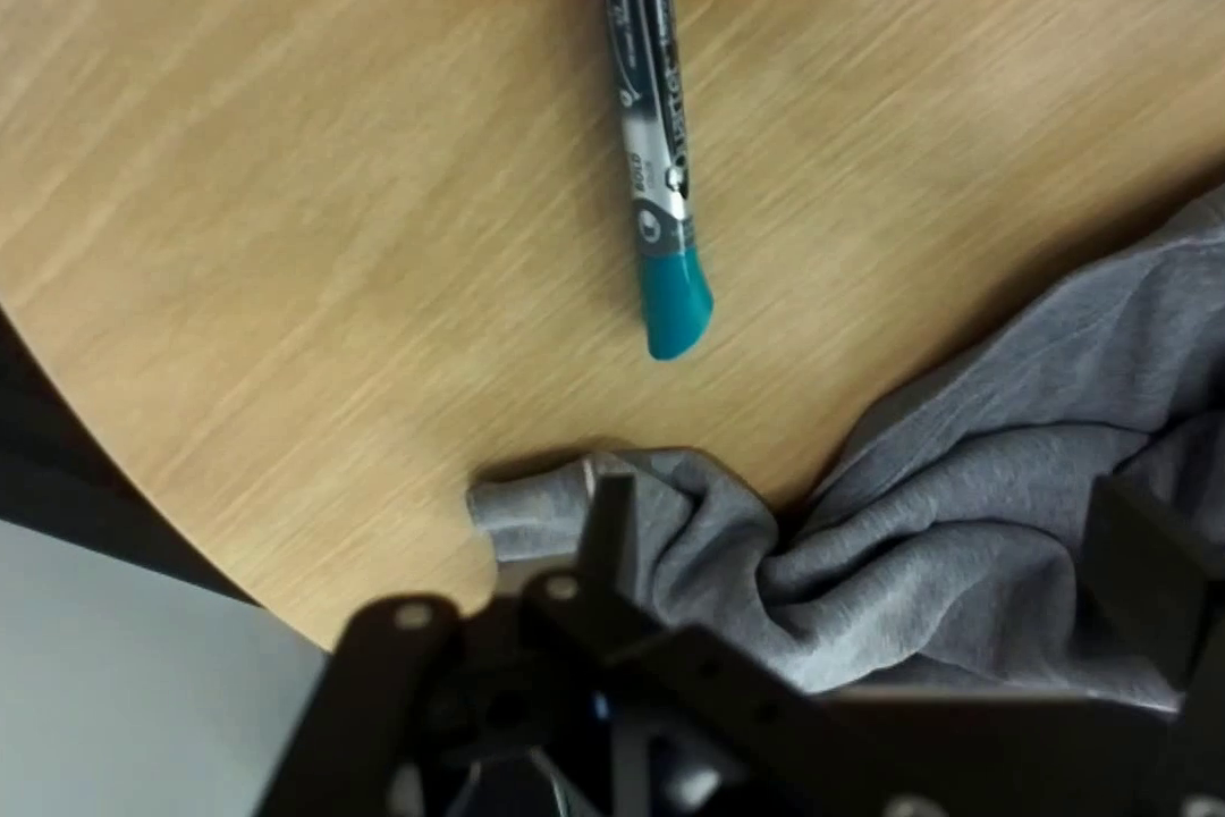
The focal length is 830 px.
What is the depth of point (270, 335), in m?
0.238
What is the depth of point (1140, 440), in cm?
32.8
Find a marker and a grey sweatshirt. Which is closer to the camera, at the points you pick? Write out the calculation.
Marker: pixel (677, 302), depth ≈ 23.9 cm
Grey sweatshirt: pixel (1207, 370), depth ≈ 31.1 cm
Compare the depths: 23.9 < 31.1
Closer to the camera: marker
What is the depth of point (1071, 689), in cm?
30.5
